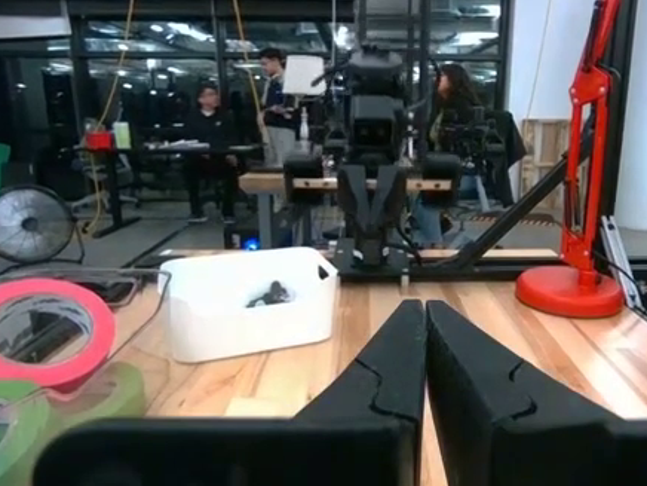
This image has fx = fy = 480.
Q: which way does the green roll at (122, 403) move in the image to get to the white bin at (218, 329), up or down?
A: up
Q: Based on the photo, is the white bin at (218, 329) narrow enough to grip with fingers that open to 100 mm? True or false?
A: false
Q: The camera is staying still. Which way should the white bin at (218, 329) move so it's centred from side to side in the photo?
A: right
